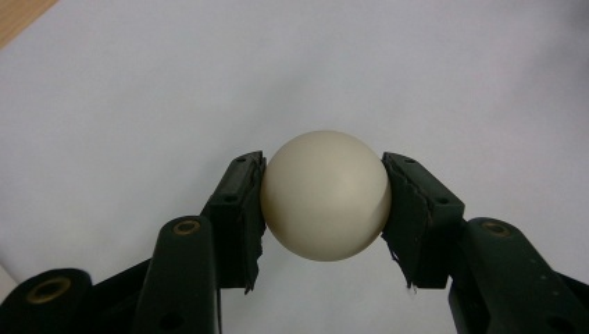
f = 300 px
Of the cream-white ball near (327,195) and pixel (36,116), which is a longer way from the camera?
Pixel (36,116).

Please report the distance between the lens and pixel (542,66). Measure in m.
0.235 metres.

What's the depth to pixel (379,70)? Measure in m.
0.235 metres.

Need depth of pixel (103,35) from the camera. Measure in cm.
24.5 centimetres.

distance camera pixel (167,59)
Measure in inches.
9.4 inches.

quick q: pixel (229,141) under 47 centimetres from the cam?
Yes.

